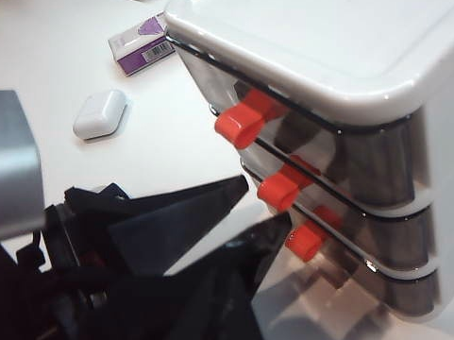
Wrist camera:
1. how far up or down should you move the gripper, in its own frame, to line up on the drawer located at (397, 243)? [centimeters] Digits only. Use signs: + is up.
-4.8
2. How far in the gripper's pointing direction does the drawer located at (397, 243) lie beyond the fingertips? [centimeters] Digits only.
5.8
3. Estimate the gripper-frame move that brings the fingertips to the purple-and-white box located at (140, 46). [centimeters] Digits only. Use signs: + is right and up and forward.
[-13.6, -9.4, 37.8]
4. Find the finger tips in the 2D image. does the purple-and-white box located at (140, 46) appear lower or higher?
Higher.
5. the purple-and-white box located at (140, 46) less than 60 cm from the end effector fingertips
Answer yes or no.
Yes.
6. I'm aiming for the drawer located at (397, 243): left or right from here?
right
